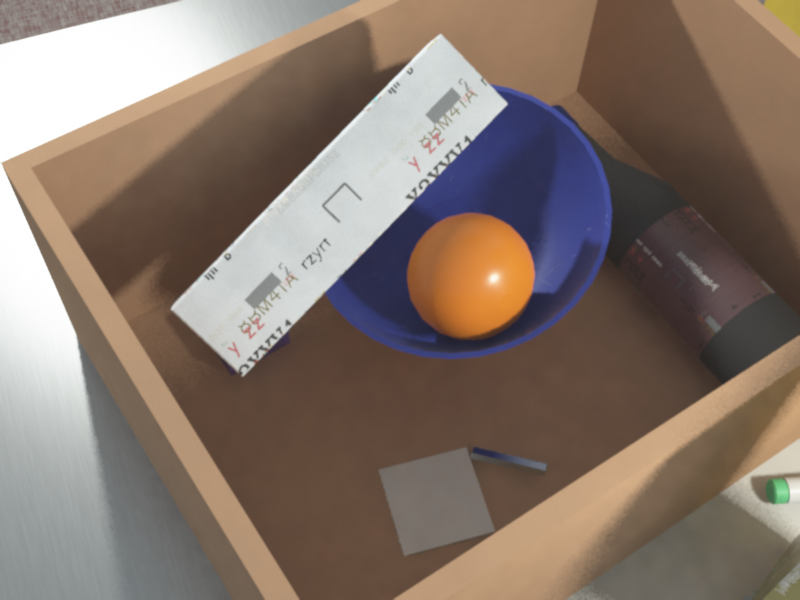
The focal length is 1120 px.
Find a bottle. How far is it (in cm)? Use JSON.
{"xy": [690, 272], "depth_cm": 66.6}
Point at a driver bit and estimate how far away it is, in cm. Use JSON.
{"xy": [509, 461], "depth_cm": 65.2}
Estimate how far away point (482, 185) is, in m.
0.654
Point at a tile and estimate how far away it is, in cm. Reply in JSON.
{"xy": [436, 502], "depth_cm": 64.2}
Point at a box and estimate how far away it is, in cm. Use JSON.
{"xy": [339, 205], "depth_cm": 55.6}
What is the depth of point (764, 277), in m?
0.727
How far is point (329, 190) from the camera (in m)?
0.554
